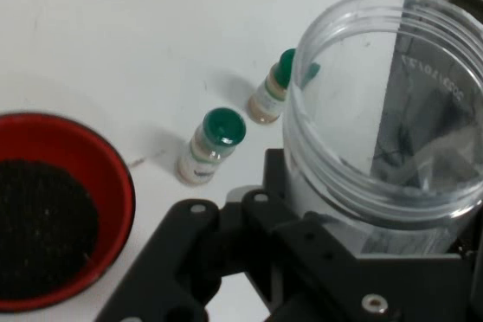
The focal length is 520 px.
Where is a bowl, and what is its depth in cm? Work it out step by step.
Location: (112, 167)
Edges: (67, 119), (67, 299)
Size in the image = 299 - 119 = 180 px
Real size ≈ 14.0 cm
Distance = focal length · real size / size in the image = 520 · 14.0 / 180 = 40.4 cm
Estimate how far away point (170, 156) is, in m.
0.509
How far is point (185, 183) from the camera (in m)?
0.501
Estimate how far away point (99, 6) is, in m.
0.556
